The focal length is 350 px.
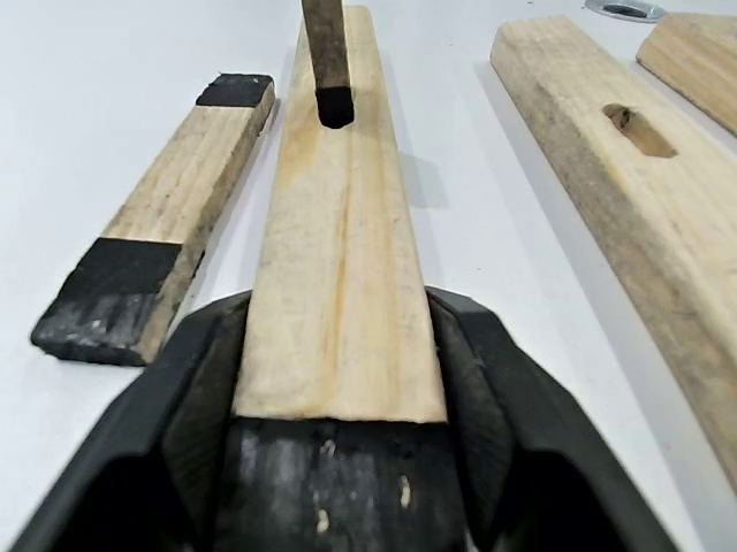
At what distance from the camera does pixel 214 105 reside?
0.484ft

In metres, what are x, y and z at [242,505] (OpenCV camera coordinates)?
(-0.022, 0.037, 0.061)

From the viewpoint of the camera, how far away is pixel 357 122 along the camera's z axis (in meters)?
0.124

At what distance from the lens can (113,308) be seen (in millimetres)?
87

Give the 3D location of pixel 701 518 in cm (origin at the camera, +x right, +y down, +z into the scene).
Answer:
(7.2, 4.9, 7.3)

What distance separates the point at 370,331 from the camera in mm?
74

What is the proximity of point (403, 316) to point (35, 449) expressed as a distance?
0.291 feet

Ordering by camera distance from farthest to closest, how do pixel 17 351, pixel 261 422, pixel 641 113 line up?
pixel 641 113 > pixel 17 351 > pixel 261 422

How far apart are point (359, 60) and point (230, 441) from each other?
160 mm

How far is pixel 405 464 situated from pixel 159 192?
0.358 ft

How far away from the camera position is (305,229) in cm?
9.2

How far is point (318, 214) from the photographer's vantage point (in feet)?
0.315

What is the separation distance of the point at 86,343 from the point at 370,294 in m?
0.068

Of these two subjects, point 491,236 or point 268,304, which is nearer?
point 268,304

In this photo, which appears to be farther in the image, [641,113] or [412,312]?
[641,113]

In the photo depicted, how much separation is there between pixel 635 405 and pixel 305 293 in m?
0.086

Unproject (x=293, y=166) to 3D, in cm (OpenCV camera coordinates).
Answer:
(-2.3, -3.9, 10.8)

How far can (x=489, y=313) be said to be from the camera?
0.236 feet

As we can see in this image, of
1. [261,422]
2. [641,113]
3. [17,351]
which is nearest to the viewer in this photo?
[261,422]

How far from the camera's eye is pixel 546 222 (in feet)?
0.412

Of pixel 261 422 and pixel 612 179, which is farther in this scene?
pixel 612 179

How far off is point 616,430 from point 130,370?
0.120m

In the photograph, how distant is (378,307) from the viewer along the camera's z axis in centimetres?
7.8
